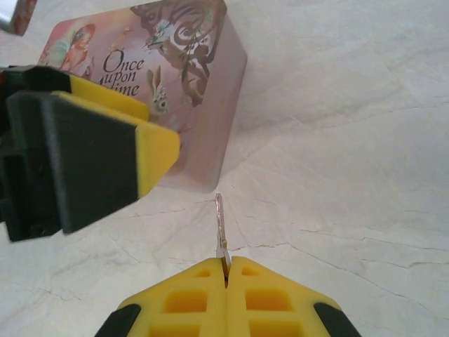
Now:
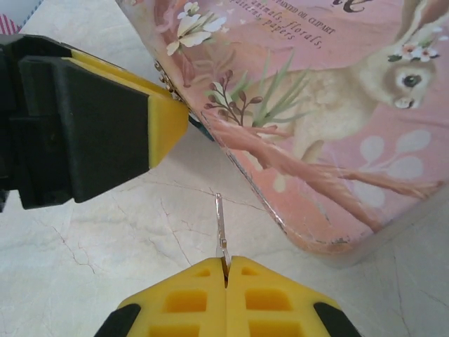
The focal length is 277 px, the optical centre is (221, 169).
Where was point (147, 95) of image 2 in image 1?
moved
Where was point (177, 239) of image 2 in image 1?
[126, 251]
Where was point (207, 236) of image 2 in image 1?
[142, 241]
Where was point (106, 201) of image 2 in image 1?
[72, 251]
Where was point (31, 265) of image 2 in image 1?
[29, 323]
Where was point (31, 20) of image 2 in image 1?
out of view
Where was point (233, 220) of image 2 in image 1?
[153, 225]
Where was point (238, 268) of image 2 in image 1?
on the gripper
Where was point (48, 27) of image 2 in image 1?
out of view
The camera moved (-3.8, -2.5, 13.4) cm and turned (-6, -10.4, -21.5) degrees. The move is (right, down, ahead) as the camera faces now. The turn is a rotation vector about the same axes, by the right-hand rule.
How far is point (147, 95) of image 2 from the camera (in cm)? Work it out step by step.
Match in image 1: it moved, so can't triangulate
Depth by eye ≈ 12.0 cm
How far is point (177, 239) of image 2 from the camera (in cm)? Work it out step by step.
Match in image 1: (126, 251)
Lens distortion: small
Without the rotation = (126, 251) rotated by (6, 10.4, 21.5) degrees = (163, 189)
Parallax in y = 189 - 239 = -50 px
Pixels from centre = 189 - 169 = 20 px
Depth = (focal length * move down - pixels from centre * move ahead) / parallax = (277 * (-2.5) - 20 * 13.4) / (-50) = (-692.5 - 268) / (-50) = -960.5 / (-50) = 19.2 cm
